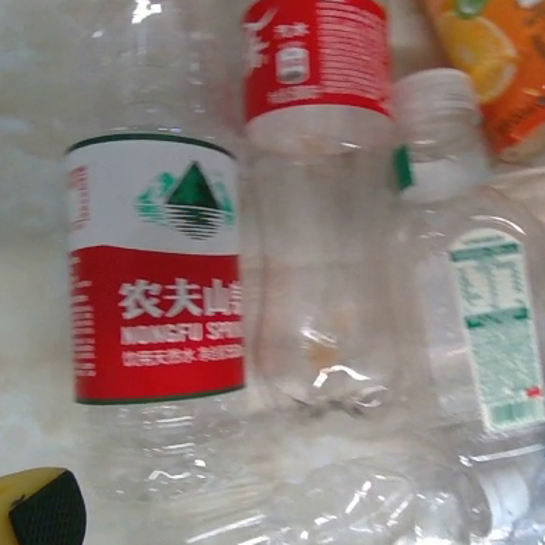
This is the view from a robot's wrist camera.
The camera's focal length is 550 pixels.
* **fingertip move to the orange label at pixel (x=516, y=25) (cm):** 6.5 right, 7.5 up, 17.7 forward
